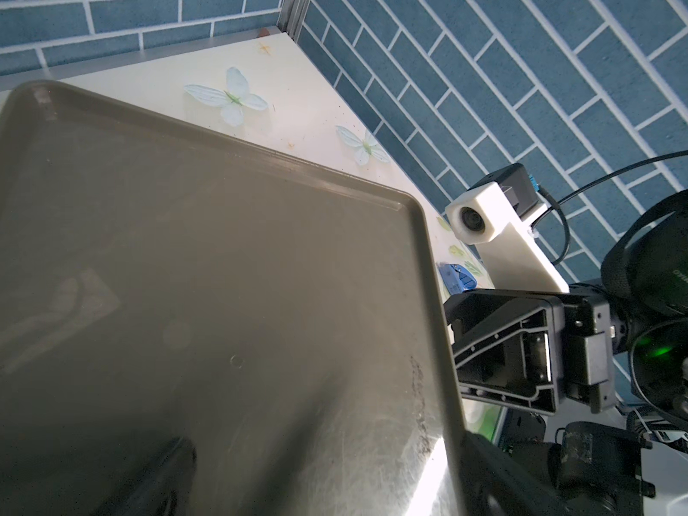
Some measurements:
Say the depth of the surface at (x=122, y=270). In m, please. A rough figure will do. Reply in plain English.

The surface at (x=122, y=270) has a depth from the camera of 0.10 metres.

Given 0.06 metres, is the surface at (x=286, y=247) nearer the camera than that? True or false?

False

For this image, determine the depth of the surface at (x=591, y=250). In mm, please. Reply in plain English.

The surface at (x=591, y=250) sits 518 millimetres from the camera.

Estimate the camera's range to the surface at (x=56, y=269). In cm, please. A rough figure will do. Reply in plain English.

Seen from the camera, the surface at (x=56, y=269) lies at a depth of 9 centimetres.

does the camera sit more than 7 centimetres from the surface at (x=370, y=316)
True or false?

True

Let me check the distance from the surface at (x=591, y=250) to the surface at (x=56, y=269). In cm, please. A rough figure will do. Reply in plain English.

The straight-line distance between the surface at (x=591, y=250) and the surface at (x=56, y=269) is 67 centimetres.

